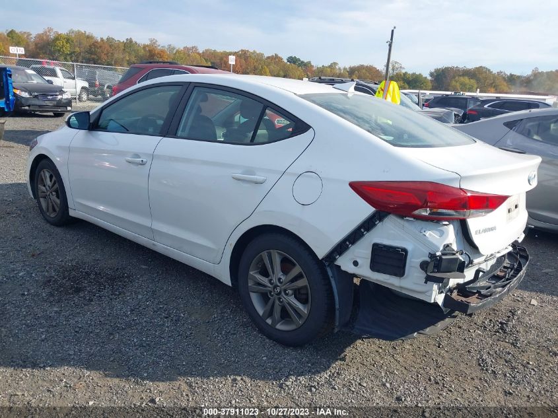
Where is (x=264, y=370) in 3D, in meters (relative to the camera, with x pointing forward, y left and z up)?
(3.00, 0.09, -0.99)

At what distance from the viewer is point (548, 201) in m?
5.36

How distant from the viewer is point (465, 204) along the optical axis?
2.58m

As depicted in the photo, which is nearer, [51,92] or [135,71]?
[135,71]

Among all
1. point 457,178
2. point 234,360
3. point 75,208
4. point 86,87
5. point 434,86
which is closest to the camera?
point 457,178

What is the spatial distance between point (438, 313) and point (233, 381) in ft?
4.11

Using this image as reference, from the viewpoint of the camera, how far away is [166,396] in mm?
2711

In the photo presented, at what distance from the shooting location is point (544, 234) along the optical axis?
5980mm

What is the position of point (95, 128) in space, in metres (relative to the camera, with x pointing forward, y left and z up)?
(4.55, 1.70, 0.75)

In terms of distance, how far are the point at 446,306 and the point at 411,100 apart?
13.4 meters

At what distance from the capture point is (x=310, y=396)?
277 centimetres

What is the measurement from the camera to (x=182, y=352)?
3127mm

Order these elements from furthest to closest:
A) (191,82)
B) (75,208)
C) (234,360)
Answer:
(75,208) > (191,82) > (234,360)

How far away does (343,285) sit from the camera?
291 centimetres

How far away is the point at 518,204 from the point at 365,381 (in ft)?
5.09

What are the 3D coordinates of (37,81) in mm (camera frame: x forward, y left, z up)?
(16000, 7883, 4157)

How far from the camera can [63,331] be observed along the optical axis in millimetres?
3283

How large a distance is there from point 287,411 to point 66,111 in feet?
52.5

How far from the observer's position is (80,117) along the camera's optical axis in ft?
15.0

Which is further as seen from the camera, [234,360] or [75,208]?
[75,208]

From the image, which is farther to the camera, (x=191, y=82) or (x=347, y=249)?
(x=191, y=82)

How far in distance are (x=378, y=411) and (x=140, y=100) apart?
3.12 m

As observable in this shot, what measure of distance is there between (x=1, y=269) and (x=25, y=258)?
0.89 feet
